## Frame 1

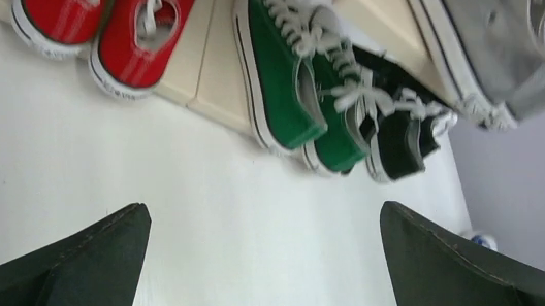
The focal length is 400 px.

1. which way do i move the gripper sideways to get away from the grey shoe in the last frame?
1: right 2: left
2: left
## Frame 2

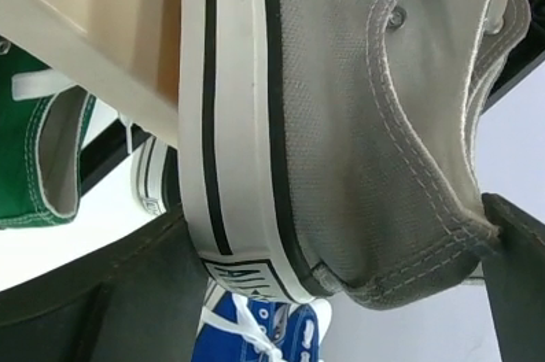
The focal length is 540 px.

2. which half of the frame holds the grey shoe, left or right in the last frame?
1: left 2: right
2: right
